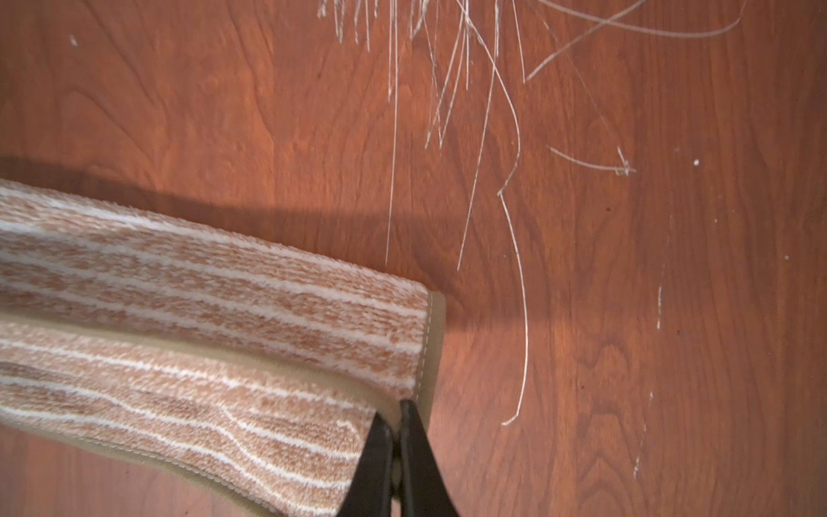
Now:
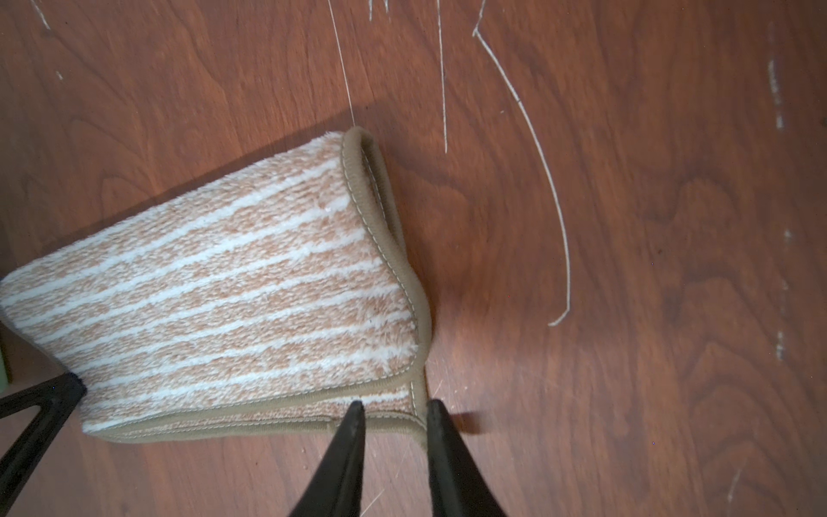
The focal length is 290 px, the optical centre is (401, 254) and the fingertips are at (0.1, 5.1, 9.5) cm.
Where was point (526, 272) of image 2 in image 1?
[494, 379]
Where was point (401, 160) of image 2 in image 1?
[420, 263]
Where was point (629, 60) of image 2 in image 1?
[589, 254]
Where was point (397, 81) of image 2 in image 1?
[434, 202]
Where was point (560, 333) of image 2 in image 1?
[507, 432]
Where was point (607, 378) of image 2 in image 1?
[532, 472]
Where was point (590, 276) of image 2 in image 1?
[537, 394]
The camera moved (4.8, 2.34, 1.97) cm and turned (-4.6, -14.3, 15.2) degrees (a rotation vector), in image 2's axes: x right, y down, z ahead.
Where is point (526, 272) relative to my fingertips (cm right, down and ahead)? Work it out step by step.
Same point in image 1: (494, 379)
Lens distortion: small
Corrected for the turn = (494, 379) rotated by (4.6, 14.3, -15.2) degrees = (609, 326)
Parallax in x = 609 - 526 = 83 px
Pixels from centre = 609 - 401 = 208 px
Depth = (focal length * move right - pixels from centre * move ahead) / parallax = (290 * 4.8 - 208 * 1.97) / 83 = (1392 - 409.76) / 83 = 982.24 / 83 = 11.8 cm
Right of the camera = (x - centre x) * depth / focal length = (526 - 401) * 11.8 / 290 = 5.1 cm
Down from the camera = (y - centre y) * depth / focal length = (272 - 254) * 11.8 / 290 = 0.7 cm
From the fingertips = (right, down, depth) - fingertips = (5.1, 0.7, 11.8) - (0.1, 5.1, 9.5) = (5.0, -4.4, 2.3) cm
Would the fingertips close on that exact spot? no
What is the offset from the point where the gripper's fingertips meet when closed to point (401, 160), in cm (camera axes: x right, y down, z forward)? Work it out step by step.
Same point in image 1: (420, 263)
Lens distortion: small
Corrected for the turn = (420, 263) rotated by (4.6, 14.3, -15.2) degrees = (493, 224)
Parallax in x = 493 - 401 = 92 px
Pixels from centre = 493 - 401 = 92 px
Depth = (focal length * move right - pixels from centre * move ahead) / parallax = (290 * 4.8 - 92 * 1.97) / 92 = (1392 - 181.24) / 92 = 1210.76 / 92 = 13.2 cm
Right of the camera ~ 0.0 cm
Down from the camera ~ -4.0 cm
From the fingertips = (right, down, depth) - fingertips = (0.0, -4.0, 13.2) - (0.1, 5.1, 9.5) = (-0.1, -9.1, 3.7) cm
Would the fingertips close on that exact spot? no
